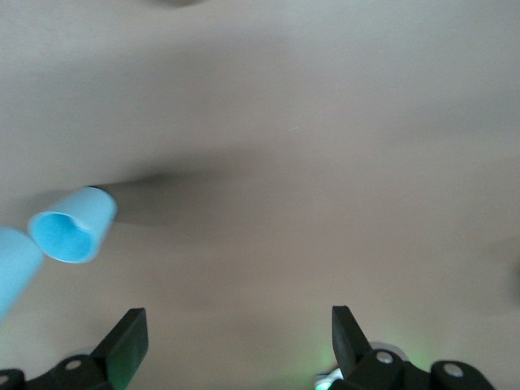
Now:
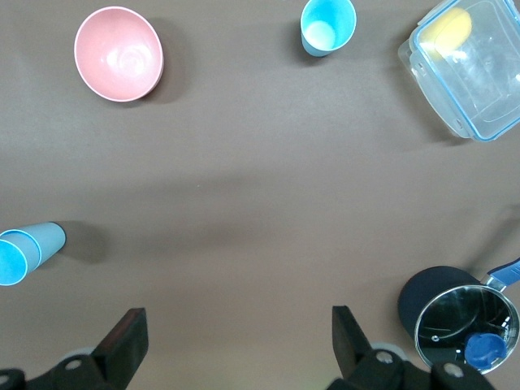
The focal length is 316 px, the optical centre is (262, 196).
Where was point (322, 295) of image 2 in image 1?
[439, 257]
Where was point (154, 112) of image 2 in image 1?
[223, 17]
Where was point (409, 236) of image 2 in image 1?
out of view
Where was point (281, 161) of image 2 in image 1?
[419, 89]
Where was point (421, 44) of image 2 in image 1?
out of view
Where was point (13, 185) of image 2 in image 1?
[28, 143]
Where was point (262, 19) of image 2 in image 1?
out of view
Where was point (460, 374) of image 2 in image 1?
on the gripper
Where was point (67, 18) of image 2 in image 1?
out of view
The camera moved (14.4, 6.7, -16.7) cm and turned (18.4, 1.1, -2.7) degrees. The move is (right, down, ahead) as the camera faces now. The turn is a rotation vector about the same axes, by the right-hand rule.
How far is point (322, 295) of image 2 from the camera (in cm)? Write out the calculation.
Same point in image 1: (439, 257)
Lens distortion: small
Without the rotation = (439, 257) rotated by (-18.4, -1.1, 2.7) degrees = (447, 382)
Parallax in x = 447 − 322 = 125 px
Pixels from centre = 447 − 262 = 185 px
Depth = (focal length × move right − pixels from centre × move ahead) / parallax = (316 × 14.4 − 185 × (-16.7)) / 125 = (4550.4 − (-3089.5)) / 125 = 7639.9 / 125 = 61.1 cm
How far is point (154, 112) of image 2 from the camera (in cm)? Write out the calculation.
Same point in image 1: (223, 17)
Lens distortion: small
Without the rotation = (223, 17) rotated by (-18.4, -1.1, 2.7) degrees = (227, 132)
Parallax in x = 227 − 154 = 73 px
Pixels from centre = 227 − 262 = -35 px
Depth = (focal length × move right − pixels from centre × move ahead) / parallax = (316 × 14.4 − (-35) × (-16.7)) / 73 = (4550.4 − 584.5) / 73 = 3965.9 / 73 = 54.3 cm
